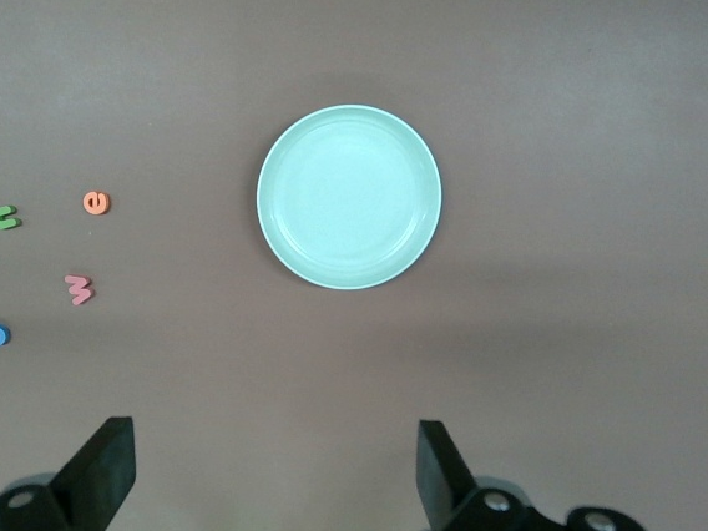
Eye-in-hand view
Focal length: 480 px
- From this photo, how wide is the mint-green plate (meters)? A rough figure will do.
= 0.20
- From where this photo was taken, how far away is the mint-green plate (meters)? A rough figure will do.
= 0.54
